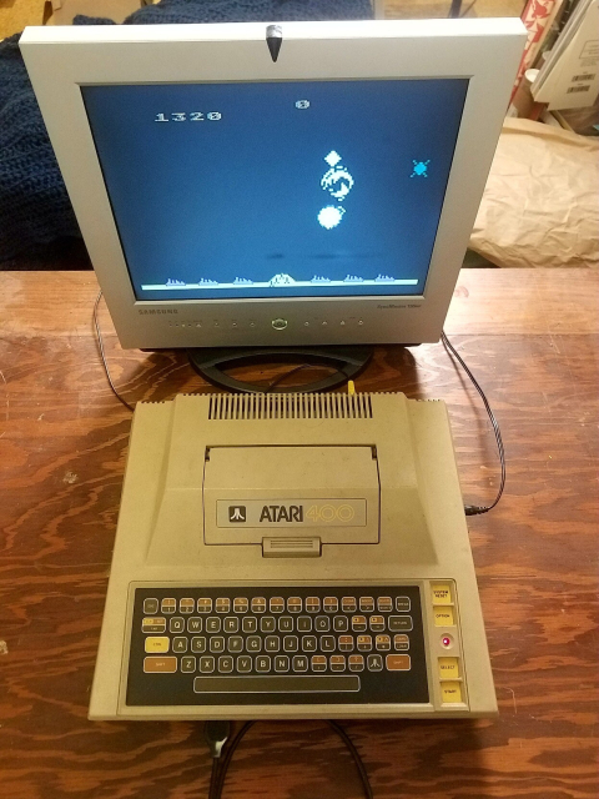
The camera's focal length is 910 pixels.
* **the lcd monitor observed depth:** 81.7 cm.
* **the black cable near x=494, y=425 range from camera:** 98.8 cm.
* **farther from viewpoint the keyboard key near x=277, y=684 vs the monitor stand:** The monitor stand.
